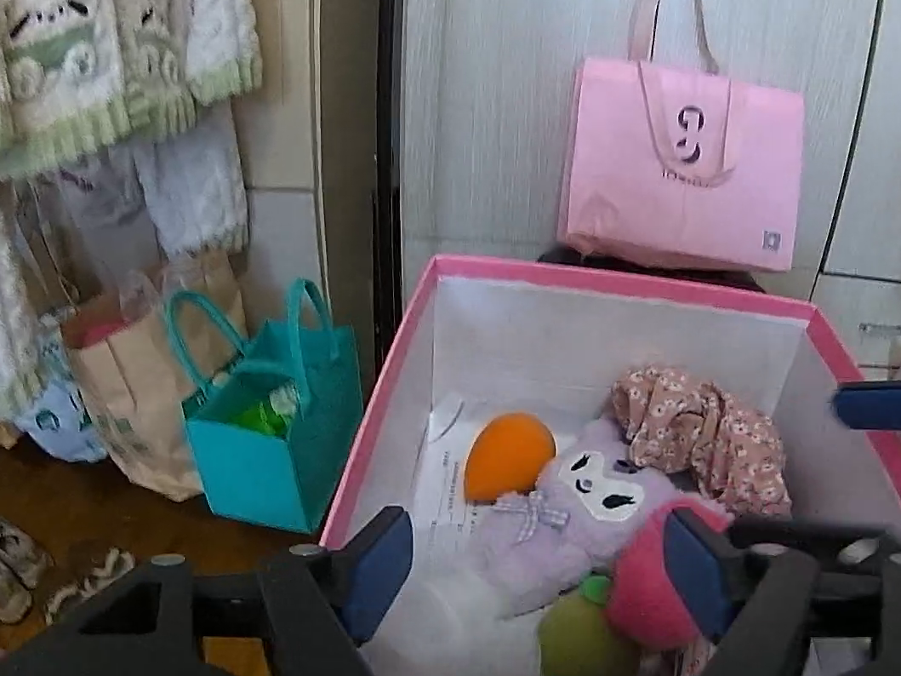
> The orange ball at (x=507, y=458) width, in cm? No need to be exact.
4 cm
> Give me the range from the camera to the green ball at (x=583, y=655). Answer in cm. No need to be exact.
22 cm
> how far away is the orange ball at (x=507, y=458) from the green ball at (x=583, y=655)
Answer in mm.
115 mm
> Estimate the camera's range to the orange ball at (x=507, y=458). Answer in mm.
309 mm
